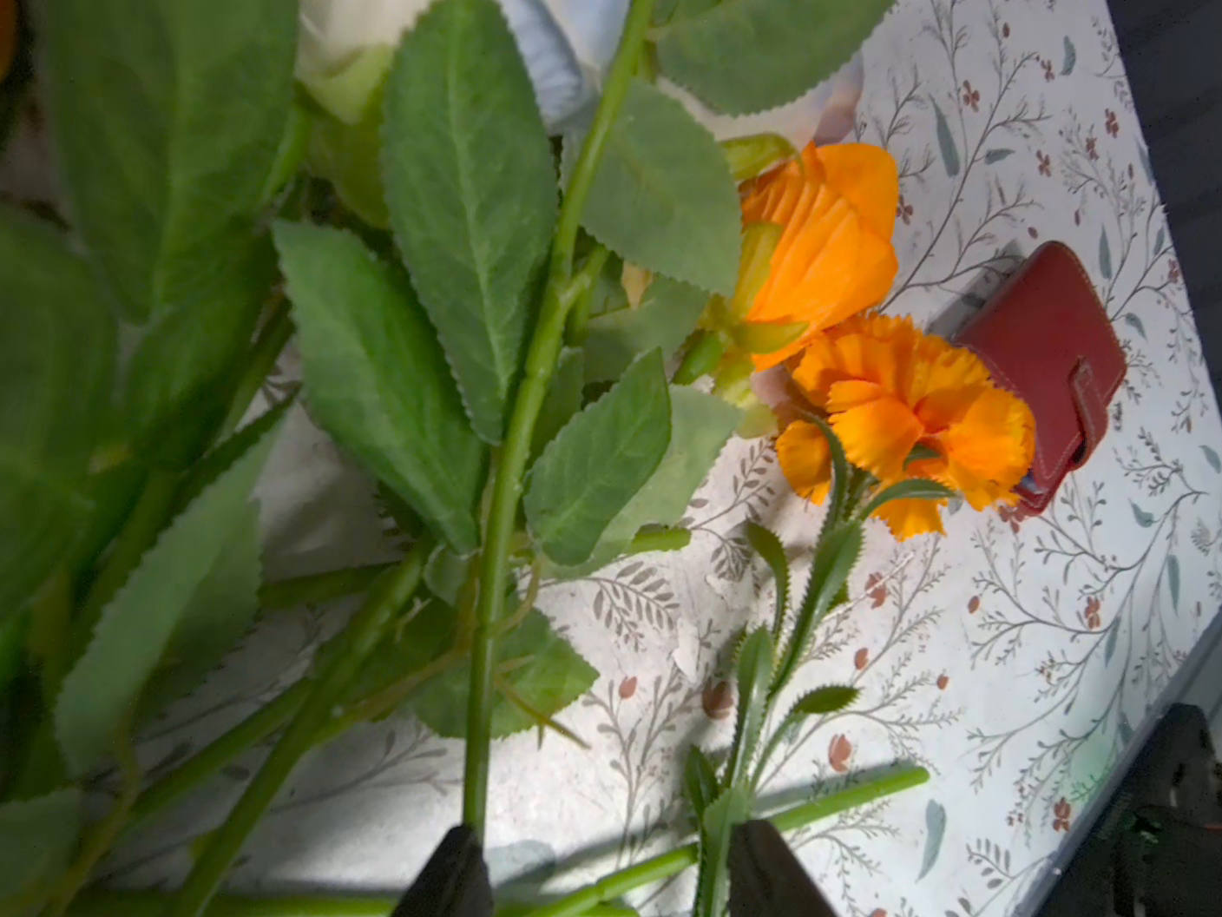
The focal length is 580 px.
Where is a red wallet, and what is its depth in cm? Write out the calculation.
Location: (1046, 341)
Edges: (1014, 273), (1080, 464)
Span in the image = √((1080 - 1014)² + (464 - 273)²) = 202 px
Physical span ≈ 8.2 cm
Distance = focal length · physical span / span in the image = 580 · 8.2 / 202 = 23.5 cm
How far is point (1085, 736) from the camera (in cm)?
27.4
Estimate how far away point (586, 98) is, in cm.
10.2
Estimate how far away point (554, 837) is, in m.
0.152
